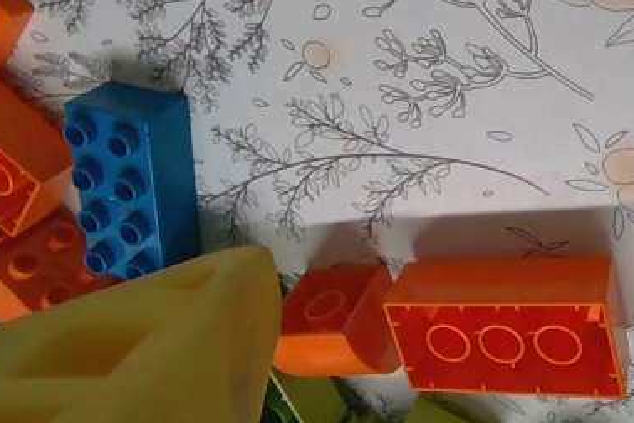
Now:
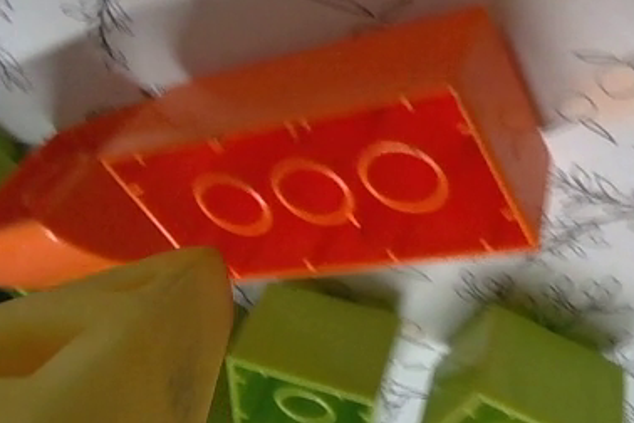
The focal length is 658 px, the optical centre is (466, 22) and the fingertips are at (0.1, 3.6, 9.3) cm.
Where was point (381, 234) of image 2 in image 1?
[534, 375]
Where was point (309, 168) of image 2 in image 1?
[504, 329]
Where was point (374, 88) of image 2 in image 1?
[557, 293]
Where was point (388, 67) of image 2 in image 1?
[565, 283]
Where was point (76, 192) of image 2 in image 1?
[358, 320]
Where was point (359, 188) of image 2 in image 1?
[530, 346]
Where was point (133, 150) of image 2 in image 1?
[404, 300]
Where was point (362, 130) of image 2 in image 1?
[542, 314]
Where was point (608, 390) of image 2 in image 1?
out of view
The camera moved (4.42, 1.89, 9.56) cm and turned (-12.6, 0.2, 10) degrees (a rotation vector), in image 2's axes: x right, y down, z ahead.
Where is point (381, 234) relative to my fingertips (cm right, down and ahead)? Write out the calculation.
Same point in image 1: (534, 375)
Lens distortion: small
With the camera's turn undone = (534, 375) rotated by (12.6, -0.2, -10) degrees = (569, 191)
Parallax in x = 569 - 381 = 188 px
Pixels from centre = 569 - 466 = 103 px
Depth = (focal length · move right - pixels from centre · move ahead) / parallax = (658 · 4.42 - 103 · 9.56) / 188 = (2908.36 - 984.68) / 188 = 1923.68 / 188 = 10.2 cm
Right of the camera = (x - centre x) · depth / focal length = (381 - 466) · 10.2 / 658 = -1.3 cm
Down from the camera = (y - centre y) · depth / focal length = (234 - 22) · 10.2 / 658 = 3.3 cm
From the fingertips = (right, down, depth) - fingertips = (-1.3, 3.3, 10.2) - (0.1, 3.6, 9.3) = (-1.4, -0.3, 0.9) cm
Between the fingers? maybe
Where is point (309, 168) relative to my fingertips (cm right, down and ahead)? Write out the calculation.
Same point in image 1: (504, 329)
Lens distortion: small
With the camera's turn undone = (504, 329) rotated by (12.6, -0.2, -10) degrees = (536, 157)
Parallax in x = 536 - 309 = 227 px
Pixels from centre = 536 - 466 = 70 px
Depth = (focal length · move right - pixels from centre · move ahead) / parallax = (658 · 4.42 - 70 · 9.56) / 227 = (2908.36 - 669.2) / 227 = 2239.16 / 227 = 9.9 cm
Right of the camera = (x - centre x) · depth / focal length = (309 - 466) · 9.9 / 658 = -2.4 cm
Down from the camera = (y - centre y) · depth / focal length = (168 - 22) · 9.9 / 658 = 2.2 cm
From the fingertips = (right, down, depth) - fingertips = (-2.4, 2.2, 9.9) - (0.1, 3.6, 9.3) = (-2.5, -1.4, 0.6) cm
Between the fingers? maybe
